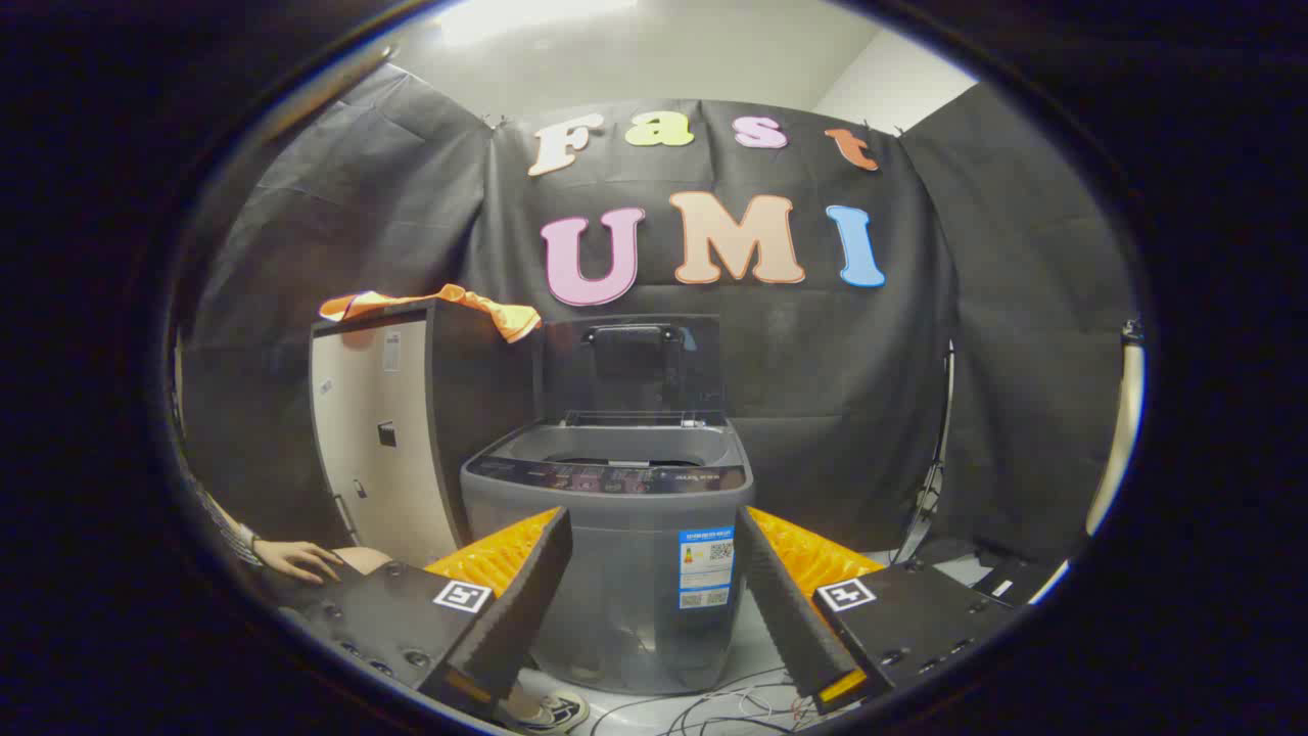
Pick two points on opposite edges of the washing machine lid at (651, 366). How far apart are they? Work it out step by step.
Real span ≈ 34.9 cm
Opposite edges: (540, 368), (719, 365)
Span in pixels = √((719 - 540)² + (368 - 365)²) = 179 px
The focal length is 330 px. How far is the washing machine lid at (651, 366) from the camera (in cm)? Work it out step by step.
Distance from the camera = focal length · real span / span in pixels = 330 · 34.9 / 179 = 64.3 cm
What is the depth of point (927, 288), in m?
0.73
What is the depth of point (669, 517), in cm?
33.4
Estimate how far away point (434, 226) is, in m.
0.69
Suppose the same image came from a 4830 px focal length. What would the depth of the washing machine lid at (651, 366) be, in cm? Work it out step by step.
Distance from the camera = focal length · real span / span in pixels = 4830 · 34.9 / 179 = 941.7 cm
